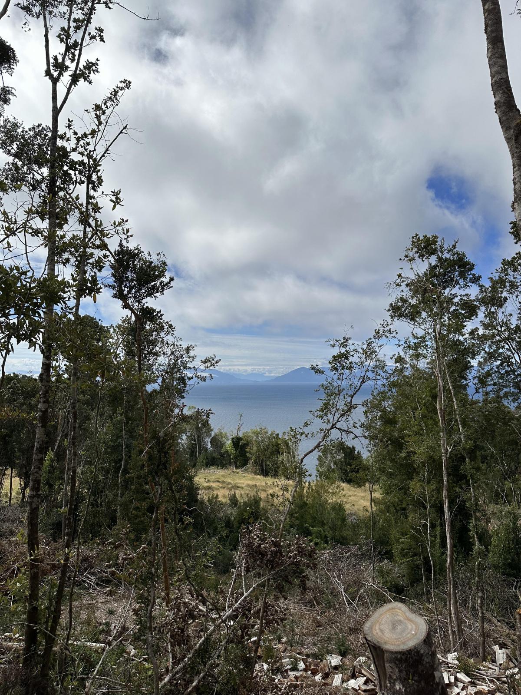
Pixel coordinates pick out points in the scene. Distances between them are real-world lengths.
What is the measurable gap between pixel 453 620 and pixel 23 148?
27.1 feet

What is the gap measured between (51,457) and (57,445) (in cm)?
74

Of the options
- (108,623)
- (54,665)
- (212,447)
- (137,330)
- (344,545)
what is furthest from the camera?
(212,447)

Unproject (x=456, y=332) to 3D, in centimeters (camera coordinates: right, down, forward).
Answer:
(335, -26, 625)

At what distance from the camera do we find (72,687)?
2.27m

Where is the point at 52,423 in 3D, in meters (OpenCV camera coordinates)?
(-1.60, 0.58, 2.81)

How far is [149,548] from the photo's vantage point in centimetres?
194

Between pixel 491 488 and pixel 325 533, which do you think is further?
pixel 325 533

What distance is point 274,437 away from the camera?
22875mm

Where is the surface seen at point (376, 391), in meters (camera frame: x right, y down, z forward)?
(2.36, 0.90, 7.44)

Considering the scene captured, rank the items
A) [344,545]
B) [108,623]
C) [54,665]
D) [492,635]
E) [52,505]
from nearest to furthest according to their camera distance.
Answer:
[54,665] < [108,623] < [492,635] < [52,505] < [344,545]

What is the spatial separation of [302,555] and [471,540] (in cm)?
879

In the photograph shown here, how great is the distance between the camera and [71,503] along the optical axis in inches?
84.4

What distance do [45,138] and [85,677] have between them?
4.76 meters

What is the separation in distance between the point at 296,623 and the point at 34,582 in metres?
4.65

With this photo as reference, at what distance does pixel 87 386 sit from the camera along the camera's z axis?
2.03 m

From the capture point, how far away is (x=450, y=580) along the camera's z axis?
5.32 metres

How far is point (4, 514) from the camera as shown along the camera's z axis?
27.8ft

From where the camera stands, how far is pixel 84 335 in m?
1.93

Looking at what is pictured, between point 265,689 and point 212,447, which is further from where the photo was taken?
point 212,447

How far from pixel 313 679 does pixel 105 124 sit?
475 centimetres

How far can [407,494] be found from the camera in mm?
10352

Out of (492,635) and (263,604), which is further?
(492,635)
